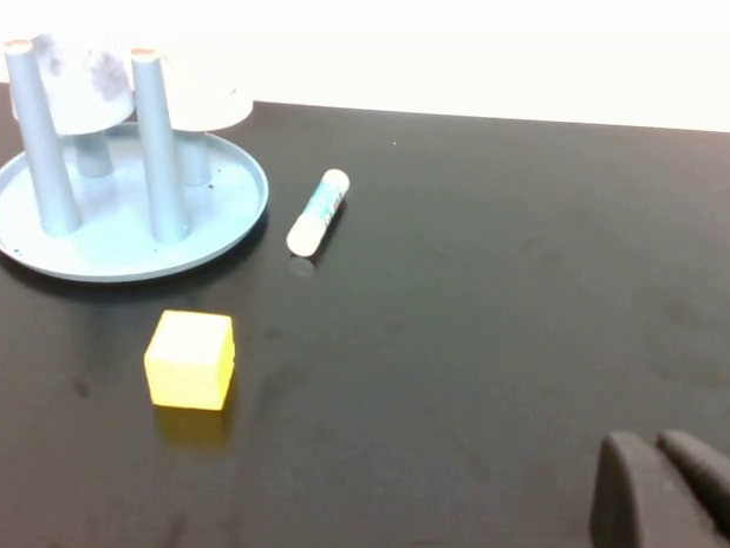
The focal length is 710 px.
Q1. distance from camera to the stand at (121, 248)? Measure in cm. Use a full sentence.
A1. The photo places the stand at (121, 248) at a depth of 40.4 cm.

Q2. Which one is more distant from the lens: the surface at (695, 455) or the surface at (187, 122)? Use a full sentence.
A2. Depth comparison of the surface at (695, 455) and the surface at (187, 122): the farther is the surface at (187, 122).

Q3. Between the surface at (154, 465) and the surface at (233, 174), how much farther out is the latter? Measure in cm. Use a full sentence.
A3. The offset in depth of the surface at (233, 174) relative to the surface at (154, 465) is 17.3 cm.

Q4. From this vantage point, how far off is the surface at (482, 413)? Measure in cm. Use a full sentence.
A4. The distance from the camera to the surface at (482, 413) comes out to 33.3 cm.

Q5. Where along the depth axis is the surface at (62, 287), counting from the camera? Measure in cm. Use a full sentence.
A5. The camera sees the surface at (62, 287) at a depth of 38.2 cm.

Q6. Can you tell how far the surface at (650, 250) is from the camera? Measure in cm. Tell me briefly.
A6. The depth of the surface at (650, 250) is 44.6 cm.

